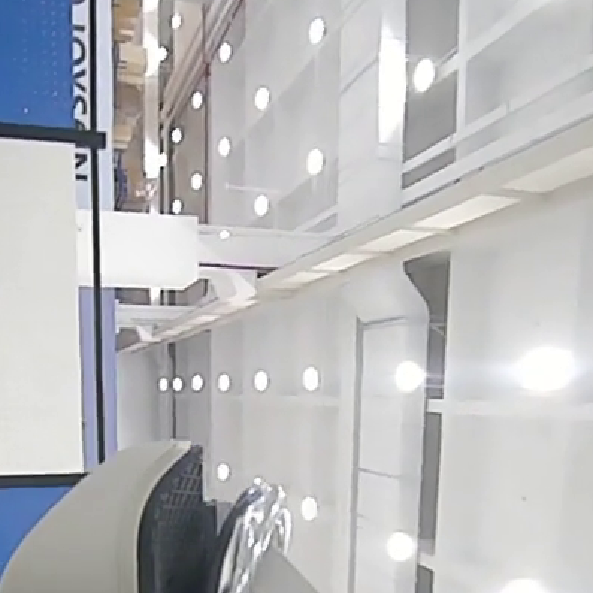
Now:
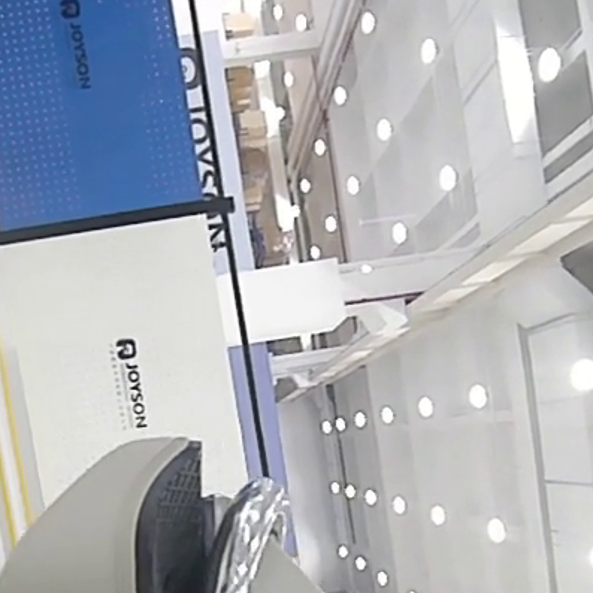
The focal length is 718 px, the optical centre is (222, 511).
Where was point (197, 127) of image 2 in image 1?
[77, 48]
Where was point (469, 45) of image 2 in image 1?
[355, 36]
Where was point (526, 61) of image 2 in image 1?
[404, 66]
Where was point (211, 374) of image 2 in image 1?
[57, 312]
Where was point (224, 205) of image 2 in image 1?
[95, 140]
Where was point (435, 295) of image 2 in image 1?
[286, 274]
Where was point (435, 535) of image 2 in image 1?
hidden
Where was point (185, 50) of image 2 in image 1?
out of view
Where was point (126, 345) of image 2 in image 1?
out of view
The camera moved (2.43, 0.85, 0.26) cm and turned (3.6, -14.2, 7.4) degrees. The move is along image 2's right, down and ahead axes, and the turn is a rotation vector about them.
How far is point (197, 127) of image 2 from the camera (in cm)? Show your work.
In image 1: (77, 48)
Lens distortion: too large to triangulate
Depth by eye ≈ 289.6 cm
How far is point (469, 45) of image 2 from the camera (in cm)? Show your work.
In image 1: (355, 36)
Lens distortion: too large to triangulate
Depth by eye ≈ 598.5 cm
